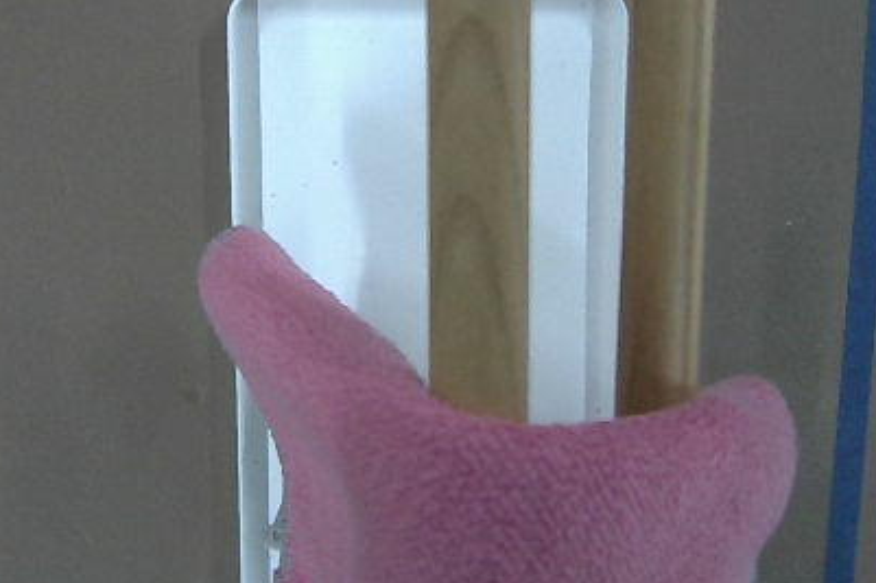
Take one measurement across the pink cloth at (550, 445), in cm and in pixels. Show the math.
Actual size ≈ 8.3 cm
Endpoints: (278, 445), (794, 445)
Apparent size = 794 - 278 = 516 px
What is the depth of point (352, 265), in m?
0.277
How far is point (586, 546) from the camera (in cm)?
13.6
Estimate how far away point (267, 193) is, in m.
0.271
